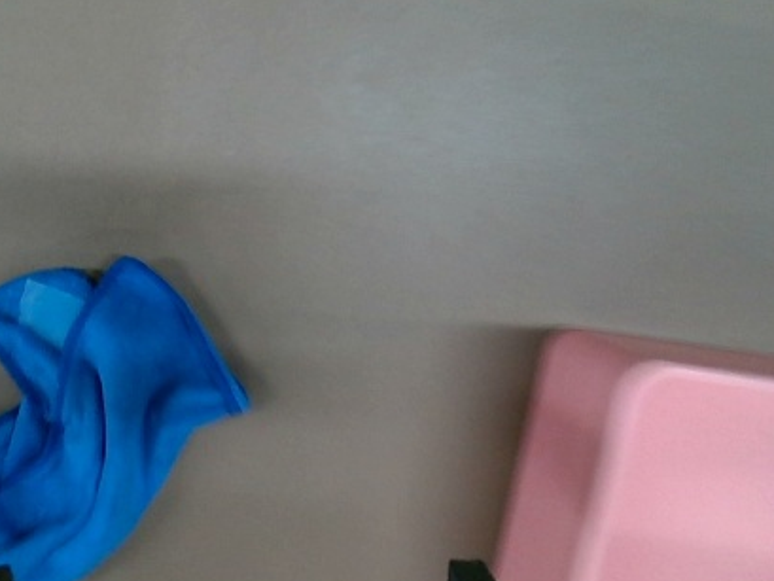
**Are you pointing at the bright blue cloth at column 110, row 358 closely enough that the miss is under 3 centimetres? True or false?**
False.

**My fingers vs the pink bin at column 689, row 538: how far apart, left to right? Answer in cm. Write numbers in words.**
Twenty-two centimetres to the right.

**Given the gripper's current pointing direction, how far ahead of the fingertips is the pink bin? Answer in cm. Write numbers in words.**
Nineteen centimetres.

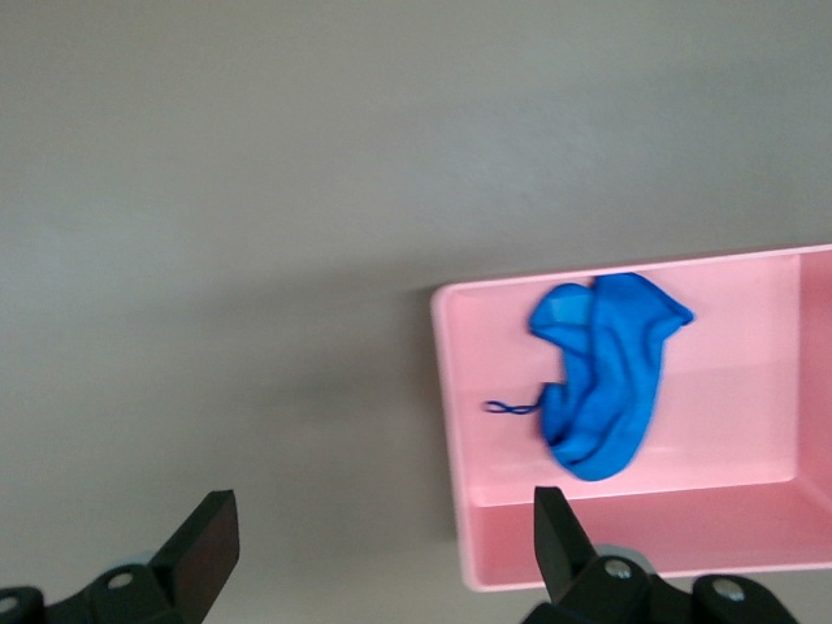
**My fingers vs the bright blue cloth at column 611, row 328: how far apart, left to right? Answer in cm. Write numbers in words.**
Eighteen centimetres to the right.

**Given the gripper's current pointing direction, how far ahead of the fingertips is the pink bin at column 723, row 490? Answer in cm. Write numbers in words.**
Twenty-eight centimetres.

